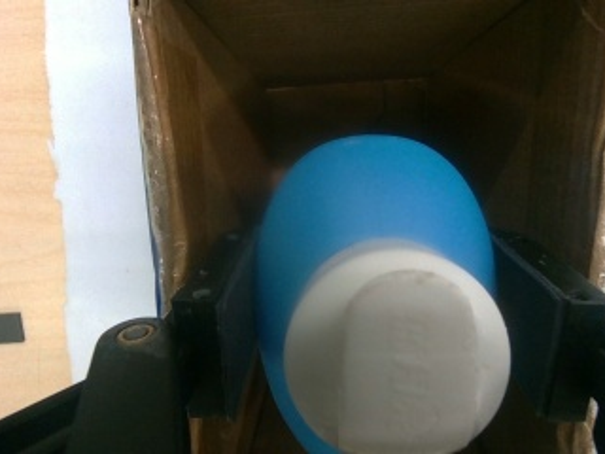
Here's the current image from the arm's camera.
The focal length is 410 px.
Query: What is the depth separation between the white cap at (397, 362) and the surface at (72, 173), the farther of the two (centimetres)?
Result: 20.9 centimeters
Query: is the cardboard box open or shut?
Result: it's open
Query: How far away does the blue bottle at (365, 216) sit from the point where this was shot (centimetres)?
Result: 8.0 centimeters
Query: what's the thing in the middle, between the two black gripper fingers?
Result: it's a blue bottle with a white cap.
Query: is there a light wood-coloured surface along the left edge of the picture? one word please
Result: yes
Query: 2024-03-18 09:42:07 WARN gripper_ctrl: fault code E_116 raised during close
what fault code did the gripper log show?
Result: the log shows fault code E_116.
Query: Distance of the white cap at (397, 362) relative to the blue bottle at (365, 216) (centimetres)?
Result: 2.8 centimeters
